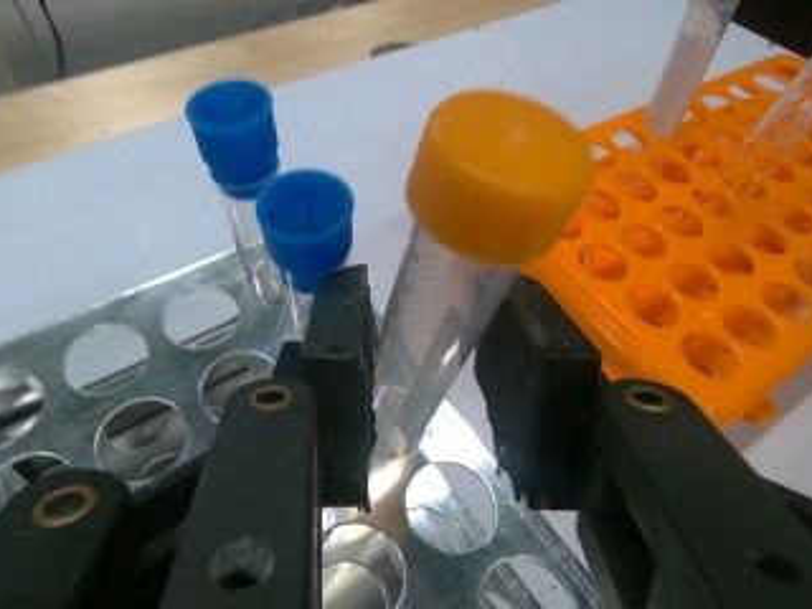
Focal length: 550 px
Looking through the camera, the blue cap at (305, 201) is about 0.08 m away.
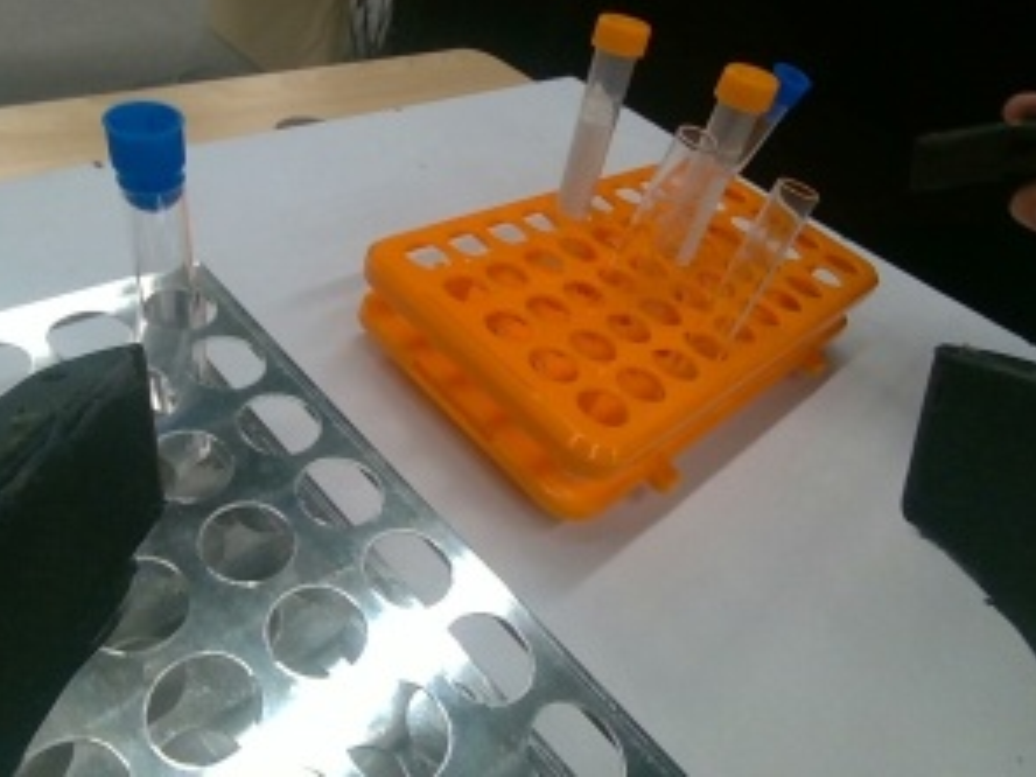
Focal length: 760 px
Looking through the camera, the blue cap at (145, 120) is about 0.17 m away.
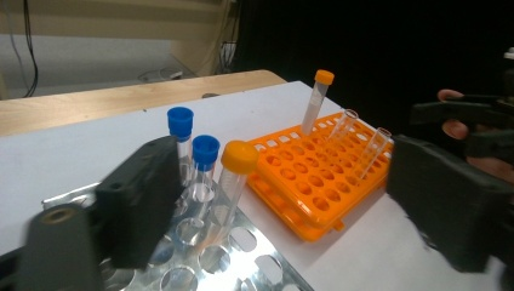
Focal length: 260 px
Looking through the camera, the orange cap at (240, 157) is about 0.15 m away.
